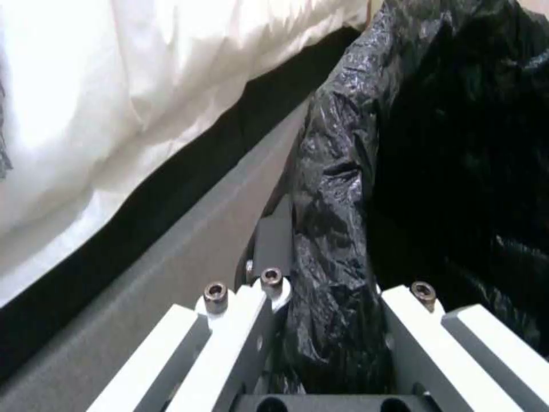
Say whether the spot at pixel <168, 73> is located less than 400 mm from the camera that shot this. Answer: Yes.
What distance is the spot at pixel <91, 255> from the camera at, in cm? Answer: Depth: 30.7 cm.
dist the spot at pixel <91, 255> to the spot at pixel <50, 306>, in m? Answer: That's roughly 0.050 m.
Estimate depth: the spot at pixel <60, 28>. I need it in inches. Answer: Depth: 7.8 in.
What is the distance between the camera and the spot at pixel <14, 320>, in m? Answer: Looks like 0.257 m.
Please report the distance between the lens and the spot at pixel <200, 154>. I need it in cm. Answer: The camera is 43.0 cm from the spot at pixel <200, 154>.
